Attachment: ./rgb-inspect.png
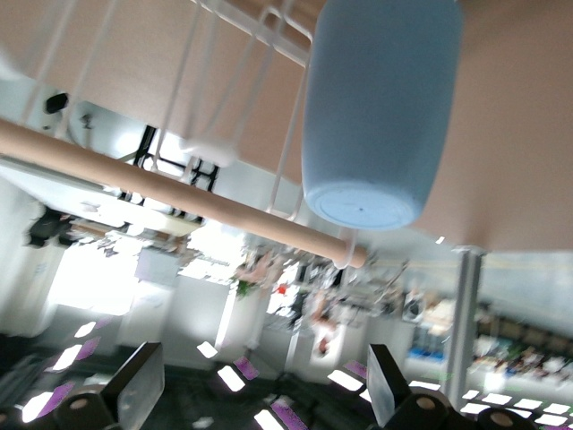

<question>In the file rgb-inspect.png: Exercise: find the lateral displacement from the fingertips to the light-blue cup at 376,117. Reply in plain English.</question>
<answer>I'd say 5.0 centimetres right.</answer>
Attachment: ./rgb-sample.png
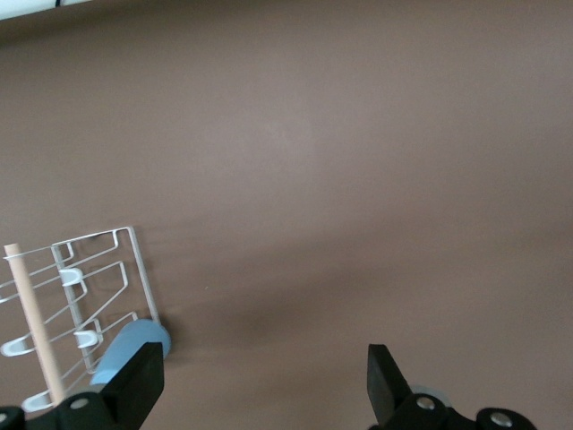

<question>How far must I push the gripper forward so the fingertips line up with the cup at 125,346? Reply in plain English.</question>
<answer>It's 30.3 centimetres.</answer>
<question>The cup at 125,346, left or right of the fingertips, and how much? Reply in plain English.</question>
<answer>Probably 21.8 centimetres left.</answer>
